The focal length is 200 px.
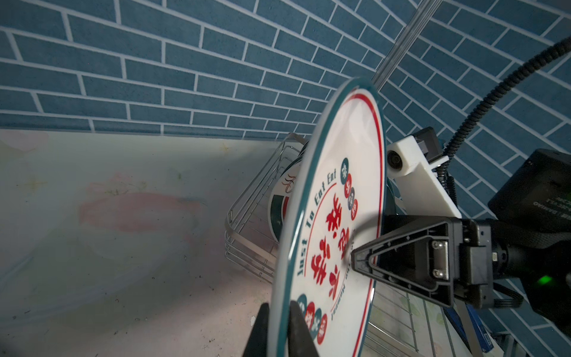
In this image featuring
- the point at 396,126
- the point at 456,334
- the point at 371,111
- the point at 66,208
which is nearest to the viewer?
the point at 371,111

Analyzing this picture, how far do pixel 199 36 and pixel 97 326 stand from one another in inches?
17.47

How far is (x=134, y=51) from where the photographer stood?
34.7 cm

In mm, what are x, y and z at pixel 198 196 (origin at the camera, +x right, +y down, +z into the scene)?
(-154, 4, 390)

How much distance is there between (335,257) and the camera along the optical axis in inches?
6.14

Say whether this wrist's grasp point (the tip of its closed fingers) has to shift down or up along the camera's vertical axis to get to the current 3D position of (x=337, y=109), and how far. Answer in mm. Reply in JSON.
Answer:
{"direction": "up", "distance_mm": 88}

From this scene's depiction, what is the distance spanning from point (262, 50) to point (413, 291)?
1.600 feet

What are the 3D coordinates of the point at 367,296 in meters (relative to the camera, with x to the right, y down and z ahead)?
(0.096, 0.102, 0.215)

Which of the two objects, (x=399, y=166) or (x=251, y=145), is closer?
(x=399, y=166)

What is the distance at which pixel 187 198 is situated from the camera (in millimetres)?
377

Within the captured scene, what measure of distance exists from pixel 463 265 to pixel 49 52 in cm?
57.0

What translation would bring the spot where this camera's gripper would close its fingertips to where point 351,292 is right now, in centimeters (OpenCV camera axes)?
(7.3, 3.8, 10.1)

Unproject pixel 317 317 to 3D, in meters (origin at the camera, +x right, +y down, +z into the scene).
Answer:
(0.027, 0.076, 0.134)

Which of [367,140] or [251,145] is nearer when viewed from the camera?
[367,140]

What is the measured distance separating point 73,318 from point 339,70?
72.3 cm

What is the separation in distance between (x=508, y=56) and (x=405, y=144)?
0.576 metres

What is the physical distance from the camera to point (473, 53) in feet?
1.671

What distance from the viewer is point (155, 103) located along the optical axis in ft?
1.388

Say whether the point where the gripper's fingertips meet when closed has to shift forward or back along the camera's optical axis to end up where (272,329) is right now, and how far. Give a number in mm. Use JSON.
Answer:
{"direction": "back", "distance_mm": 25}

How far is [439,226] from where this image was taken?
0.168 m

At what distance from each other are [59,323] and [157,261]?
10.7 centimetres

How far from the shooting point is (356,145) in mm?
158

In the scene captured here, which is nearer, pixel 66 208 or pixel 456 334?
pixel 66 208

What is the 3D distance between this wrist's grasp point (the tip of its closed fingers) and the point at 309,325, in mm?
41

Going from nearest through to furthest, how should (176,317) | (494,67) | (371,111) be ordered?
(371,111) < (176,317) < (494,67)

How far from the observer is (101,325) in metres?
0.231

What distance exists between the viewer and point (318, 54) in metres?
0.518
